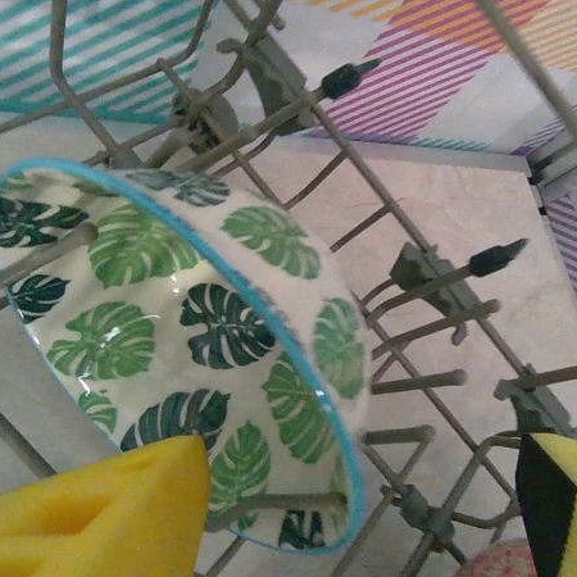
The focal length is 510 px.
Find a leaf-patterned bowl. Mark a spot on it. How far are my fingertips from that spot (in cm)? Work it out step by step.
Where the fingertips would meet: pixel (363, 461), depth ≈ 9.3 cm
Leaf-patterned bowl: pixel (205, 319), depth ≈ 18.1 cm
Ahead = object depth - fingertip depth = 18.1 - 9.3 = 8.8 cm
Right of the fingertips ≈ -5.5 cm
Down from the fingertips ≈ -1.7 cm
Distance = √(ahead² + right² + down²) = √(8.8² + (-5.5)² + (-1.7)²) = 10.5 cm
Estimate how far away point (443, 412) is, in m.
0.24
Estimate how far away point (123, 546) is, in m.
0.06
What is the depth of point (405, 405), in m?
0.28
